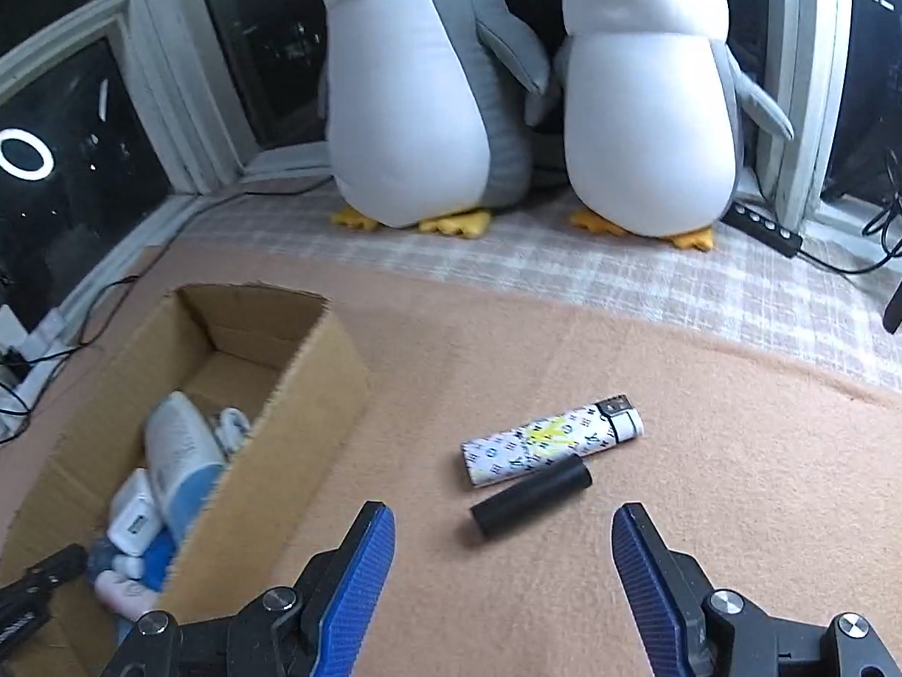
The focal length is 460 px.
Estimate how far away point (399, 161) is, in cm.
28.9
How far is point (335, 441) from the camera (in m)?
0.215
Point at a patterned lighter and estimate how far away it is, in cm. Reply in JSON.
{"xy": [591, 428], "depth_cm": 20.3}
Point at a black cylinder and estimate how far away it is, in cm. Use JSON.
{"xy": [563, 478], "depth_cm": 18.7}
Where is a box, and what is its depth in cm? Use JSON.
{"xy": [268, 351], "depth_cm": 25.8}
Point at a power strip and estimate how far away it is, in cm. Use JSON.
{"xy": [739, 215], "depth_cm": 29.7}
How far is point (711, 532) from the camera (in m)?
0.175
